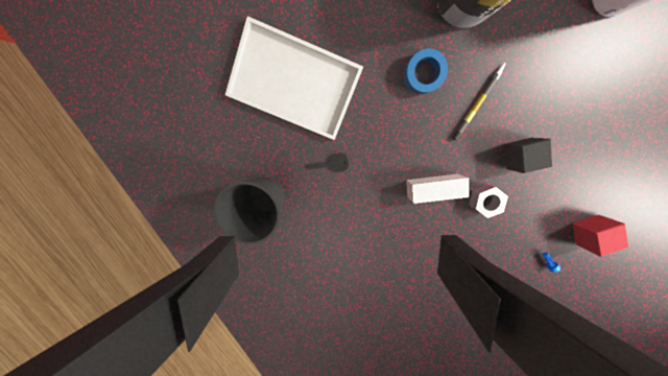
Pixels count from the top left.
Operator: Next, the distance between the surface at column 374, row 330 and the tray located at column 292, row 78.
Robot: 415 millimetres
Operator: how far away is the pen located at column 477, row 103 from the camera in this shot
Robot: 334 millimetres
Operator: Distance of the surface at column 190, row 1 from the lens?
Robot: 317 millimetres
